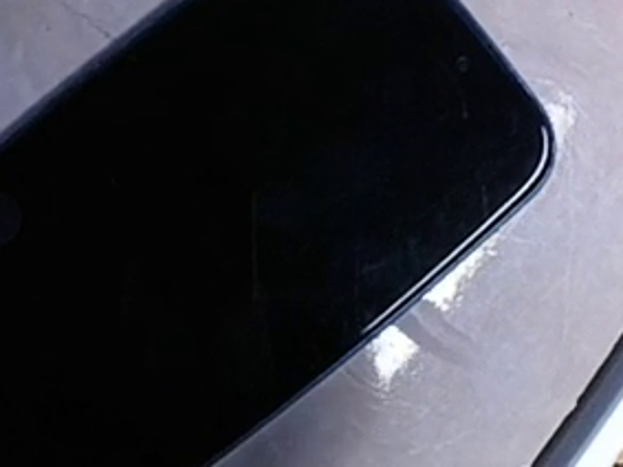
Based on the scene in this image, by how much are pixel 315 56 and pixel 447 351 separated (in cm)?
6.4

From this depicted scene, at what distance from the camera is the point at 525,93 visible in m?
0.149

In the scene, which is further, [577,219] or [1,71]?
[577,219]

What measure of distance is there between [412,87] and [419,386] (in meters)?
0.059

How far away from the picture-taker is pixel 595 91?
0.161 m

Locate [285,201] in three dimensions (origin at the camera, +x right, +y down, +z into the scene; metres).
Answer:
(-0.005, -0.006, 0.142)

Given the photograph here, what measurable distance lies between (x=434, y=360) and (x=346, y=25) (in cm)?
6.8

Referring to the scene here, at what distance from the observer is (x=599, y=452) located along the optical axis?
16.2 centimetres

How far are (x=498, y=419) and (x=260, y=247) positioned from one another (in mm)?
63

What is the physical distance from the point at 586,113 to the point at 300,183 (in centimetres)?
6.6

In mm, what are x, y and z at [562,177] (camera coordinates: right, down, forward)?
(53, -11, 160)

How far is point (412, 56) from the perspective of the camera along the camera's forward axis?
5.72 inches

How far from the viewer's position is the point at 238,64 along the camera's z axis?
0.461 feet

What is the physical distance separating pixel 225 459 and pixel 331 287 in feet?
0.131

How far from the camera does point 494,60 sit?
14.8 cm

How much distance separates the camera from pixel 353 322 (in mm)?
144

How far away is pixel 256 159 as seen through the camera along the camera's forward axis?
5.57 inches

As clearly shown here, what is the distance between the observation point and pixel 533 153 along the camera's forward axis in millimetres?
149

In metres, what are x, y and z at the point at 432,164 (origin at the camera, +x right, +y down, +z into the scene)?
(0.023, -0.013, 0.146)
